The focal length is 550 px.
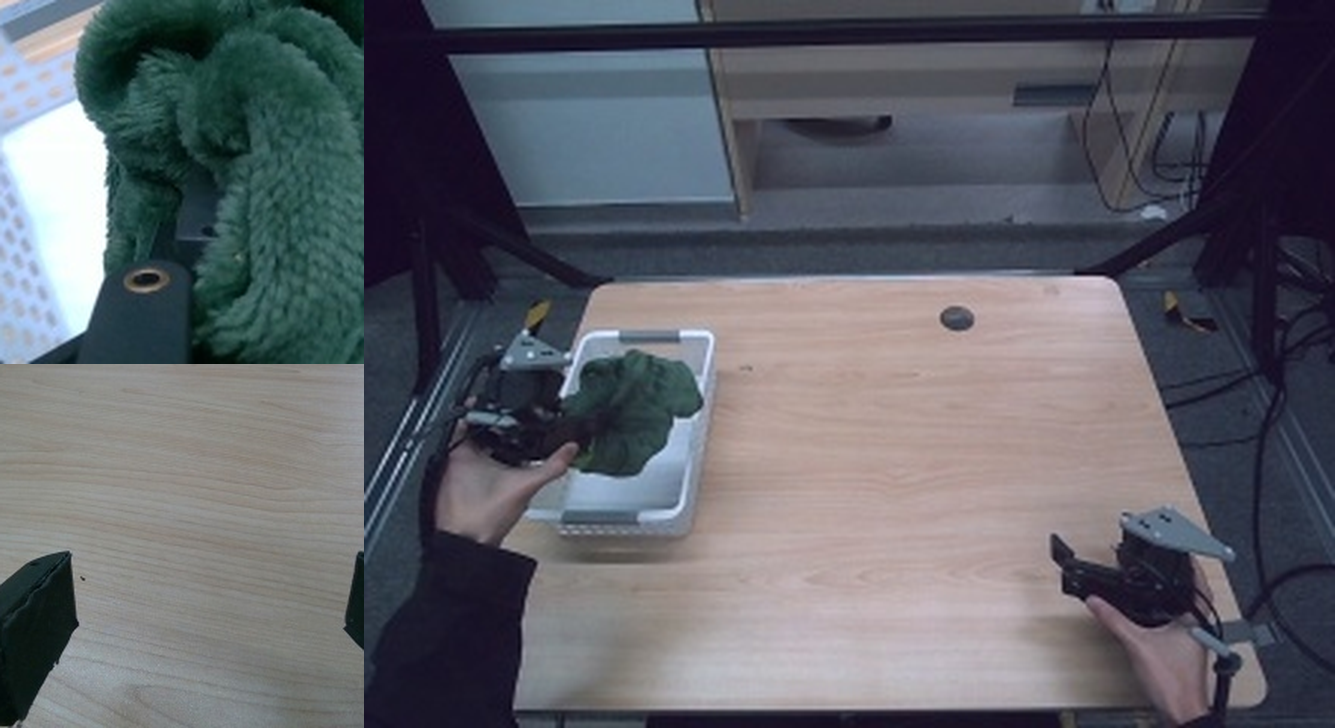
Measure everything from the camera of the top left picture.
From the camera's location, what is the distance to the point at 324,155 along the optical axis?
2.72 inches

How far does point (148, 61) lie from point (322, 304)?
0.165ft

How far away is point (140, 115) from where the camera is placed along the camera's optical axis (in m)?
0.094

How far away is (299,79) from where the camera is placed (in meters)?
0.072

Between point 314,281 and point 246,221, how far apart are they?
0.014 m

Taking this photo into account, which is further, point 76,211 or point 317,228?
point 76,211

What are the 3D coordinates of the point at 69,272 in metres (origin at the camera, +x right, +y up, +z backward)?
(-0.058, -0.047, -0.298)

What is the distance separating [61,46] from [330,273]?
26.8 centimetres

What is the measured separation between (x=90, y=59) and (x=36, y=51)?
22.2 cm

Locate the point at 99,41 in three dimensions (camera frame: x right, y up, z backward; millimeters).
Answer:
(-13, 24, -93)

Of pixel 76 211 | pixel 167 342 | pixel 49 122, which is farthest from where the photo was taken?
pixel 49 122

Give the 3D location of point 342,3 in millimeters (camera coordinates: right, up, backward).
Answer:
(26, 29, -84)

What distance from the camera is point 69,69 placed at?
320mm

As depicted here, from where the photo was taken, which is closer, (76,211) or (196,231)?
(196,231)

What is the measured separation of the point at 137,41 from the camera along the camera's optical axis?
0.092 meters

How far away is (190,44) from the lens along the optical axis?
0.092m

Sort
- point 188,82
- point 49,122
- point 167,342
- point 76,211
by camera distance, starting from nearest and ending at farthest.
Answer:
1. point 167,342
2. point 188,82
3. point 76,211
4. point 49,122

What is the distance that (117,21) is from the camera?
0.296 feet

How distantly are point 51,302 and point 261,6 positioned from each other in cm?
23.4

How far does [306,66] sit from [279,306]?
1.25 inches

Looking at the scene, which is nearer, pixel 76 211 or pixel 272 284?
pixel 272 284

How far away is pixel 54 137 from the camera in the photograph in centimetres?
33.4

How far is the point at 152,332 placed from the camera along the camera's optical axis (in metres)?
0.065
